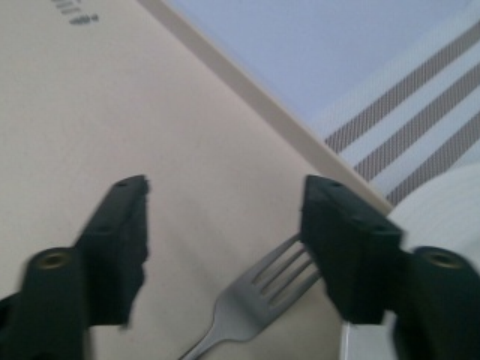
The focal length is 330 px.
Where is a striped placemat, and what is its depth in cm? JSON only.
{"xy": [422, 123], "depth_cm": 19.9}
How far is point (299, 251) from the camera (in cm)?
16.2
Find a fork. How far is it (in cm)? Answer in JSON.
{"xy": [252, 303], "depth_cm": 15.1}
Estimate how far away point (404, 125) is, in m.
0.20
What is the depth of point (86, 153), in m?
0.18
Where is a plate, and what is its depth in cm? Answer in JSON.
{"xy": [455, 215], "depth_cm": 14.1}
